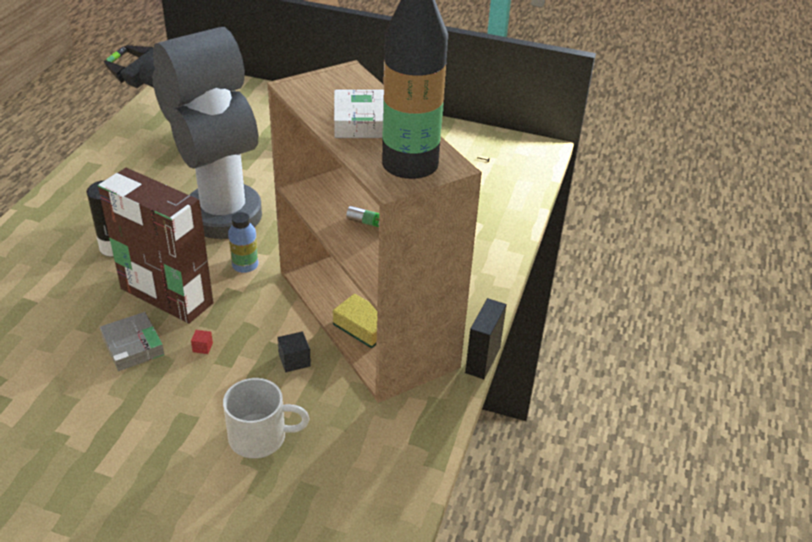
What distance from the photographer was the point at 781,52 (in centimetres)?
432.6

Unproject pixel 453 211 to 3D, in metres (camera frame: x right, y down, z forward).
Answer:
(0.064, -0.080, 1.232)

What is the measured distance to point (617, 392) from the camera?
2.663m

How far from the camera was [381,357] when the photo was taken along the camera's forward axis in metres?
1.336

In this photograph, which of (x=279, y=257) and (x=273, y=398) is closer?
(x=273, y=398)

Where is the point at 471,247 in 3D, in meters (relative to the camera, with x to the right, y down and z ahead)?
(0.092, -0.033, 1.298)

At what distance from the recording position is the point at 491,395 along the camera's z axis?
2.548 meters

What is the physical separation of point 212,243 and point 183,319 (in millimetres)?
205

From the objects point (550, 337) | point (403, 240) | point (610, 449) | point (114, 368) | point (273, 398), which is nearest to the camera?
point (403, 240)

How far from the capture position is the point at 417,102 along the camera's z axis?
1125 millimetres

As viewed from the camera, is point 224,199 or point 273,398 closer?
point 273,398

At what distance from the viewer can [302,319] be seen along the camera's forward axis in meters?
1.531

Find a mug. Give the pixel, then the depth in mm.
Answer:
(254, 407), 1360 mm

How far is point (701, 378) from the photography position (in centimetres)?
271.8

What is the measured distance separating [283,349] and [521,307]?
1.013m

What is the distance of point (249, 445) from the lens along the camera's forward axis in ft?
4.242

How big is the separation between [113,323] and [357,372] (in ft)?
1.311

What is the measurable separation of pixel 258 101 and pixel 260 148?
0.631ft

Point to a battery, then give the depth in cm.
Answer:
(363, 216), 140.7 cm
